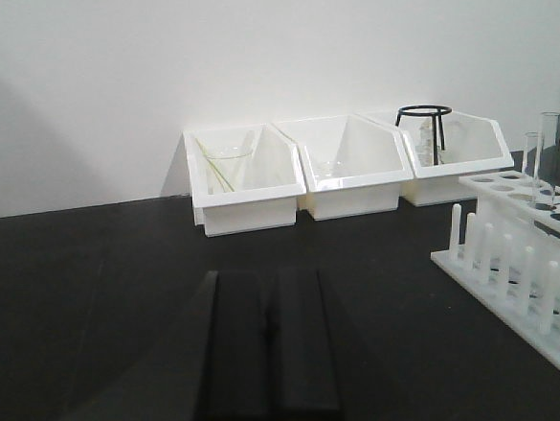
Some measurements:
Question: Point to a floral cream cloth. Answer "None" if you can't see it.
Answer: None

